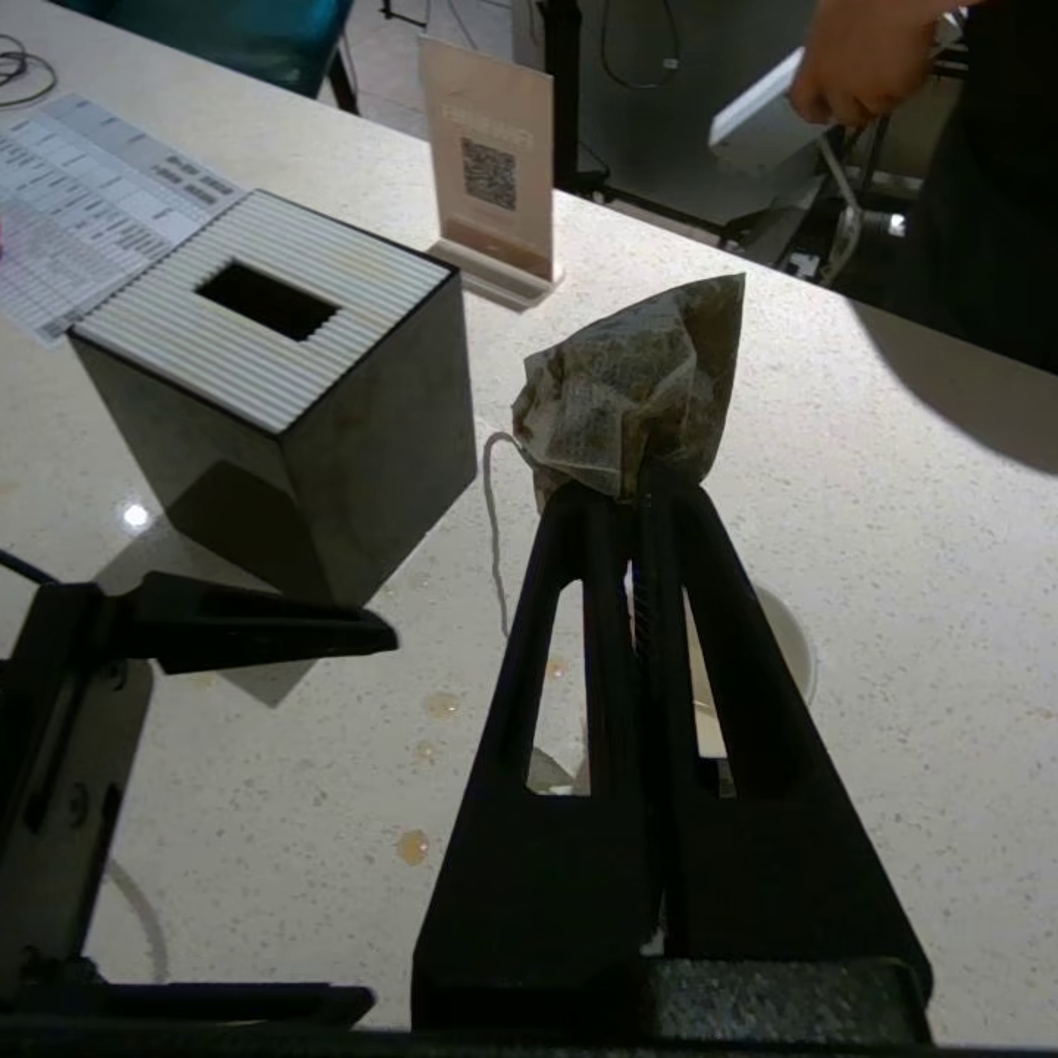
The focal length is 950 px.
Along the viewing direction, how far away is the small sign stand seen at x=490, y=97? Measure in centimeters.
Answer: 57.0 centimeters
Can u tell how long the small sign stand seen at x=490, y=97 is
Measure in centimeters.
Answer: 16.4 centimeters
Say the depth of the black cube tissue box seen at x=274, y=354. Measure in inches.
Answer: 16.5 inches
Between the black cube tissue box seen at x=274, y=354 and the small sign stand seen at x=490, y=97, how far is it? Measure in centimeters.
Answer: 25.4 centimeters
